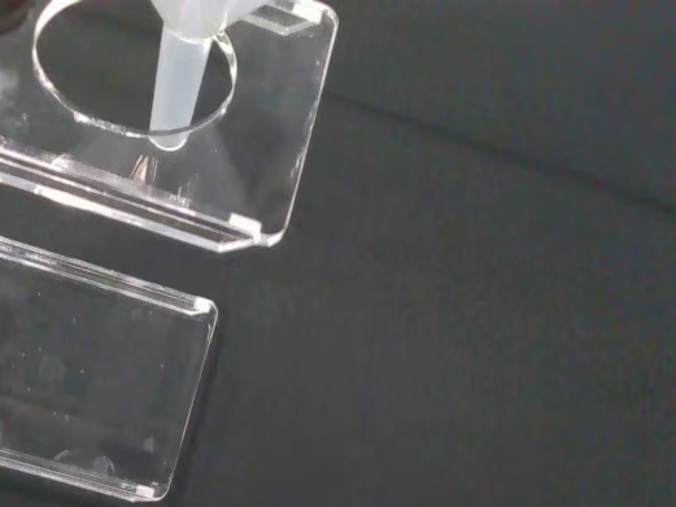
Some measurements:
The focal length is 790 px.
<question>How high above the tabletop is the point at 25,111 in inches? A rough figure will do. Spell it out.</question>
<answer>seven inches</answer>
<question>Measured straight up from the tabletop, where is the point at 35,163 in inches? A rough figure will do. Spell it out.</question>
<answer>seven inches</answer>
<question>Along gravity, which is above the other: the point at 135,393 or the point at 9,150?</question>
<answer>the point at 9,150</answer>
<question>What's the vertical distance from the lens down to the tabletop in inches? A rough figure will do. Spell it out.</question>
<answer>thirteen inches</answer>
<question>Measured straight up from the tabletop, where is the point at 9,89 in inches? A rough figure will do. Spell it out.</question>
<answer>seven inches</answer>
